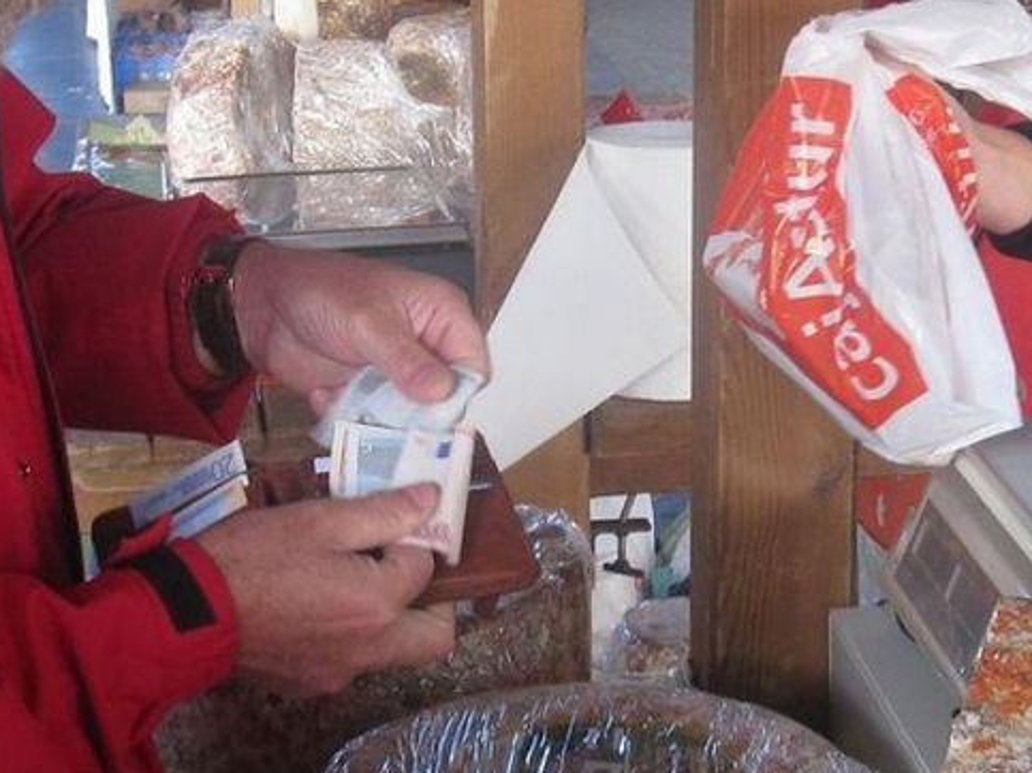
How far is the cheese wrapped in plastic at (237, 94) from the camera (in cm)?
403.1
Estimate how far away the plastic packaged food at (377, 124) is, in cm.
397.1
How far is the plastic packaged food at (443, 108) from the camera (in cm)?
410.2
